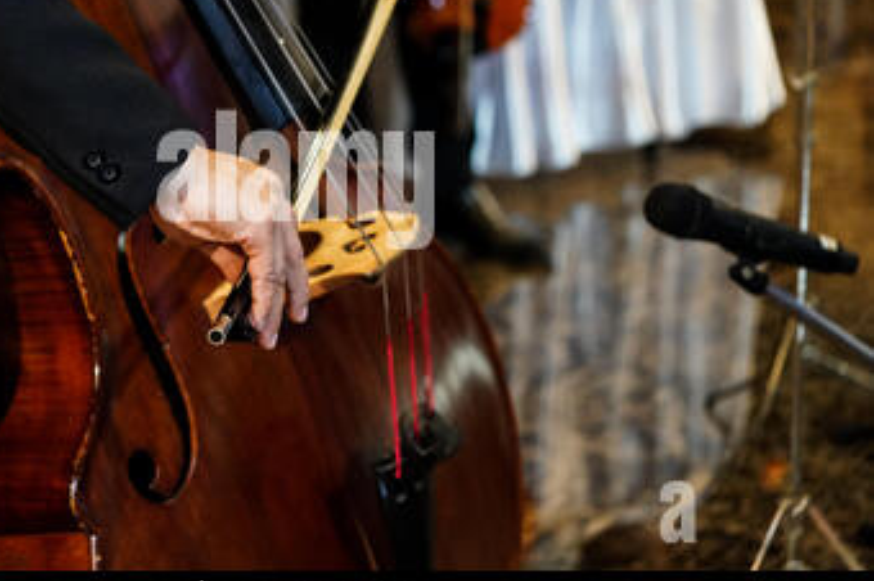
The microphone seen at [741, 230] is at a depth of 193.8cm.
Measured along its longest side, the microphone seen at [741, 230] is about 19.6cm.
